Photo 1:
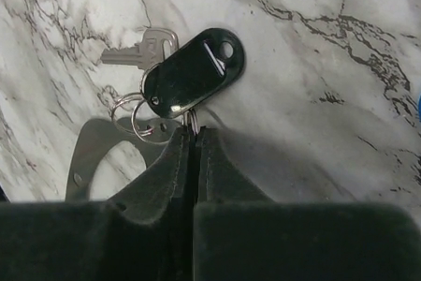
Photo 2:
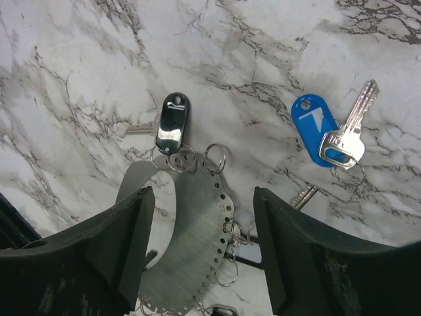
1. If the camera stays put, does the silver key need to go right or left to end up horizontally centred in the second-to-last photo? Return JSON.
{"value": "right"}
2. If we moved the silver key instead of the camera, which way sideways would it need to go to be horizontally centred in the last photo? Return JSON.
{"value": "left"}
